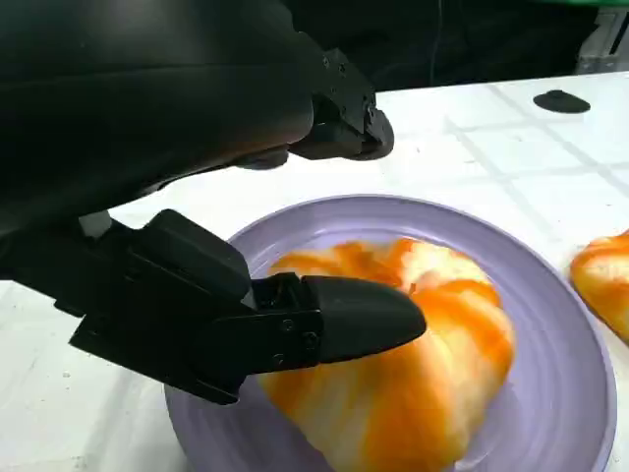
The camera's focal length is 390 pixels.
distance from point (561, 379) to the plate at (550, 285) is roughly 49 millimetres
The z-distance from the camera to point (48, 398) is 187 millimetres.
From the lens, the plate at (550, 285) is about 199 millimetres away.
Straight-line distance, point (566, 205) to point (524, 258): 114 millimetres.
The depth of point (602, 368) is 162 millimetres.
